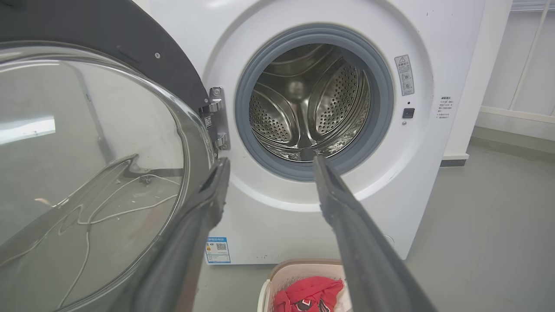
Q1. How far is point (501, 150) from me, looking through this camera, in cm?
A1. 127.5

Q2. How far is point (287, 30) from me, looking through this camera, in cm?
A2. 40.6

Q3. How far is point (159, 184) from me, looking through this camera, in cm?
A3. 32.2

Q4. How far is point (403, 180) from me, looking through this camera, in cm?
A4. 50.7

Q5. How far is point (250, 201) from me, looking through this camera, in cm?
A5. 53.7

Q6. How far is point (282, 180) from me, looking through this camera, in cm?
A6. 53.3

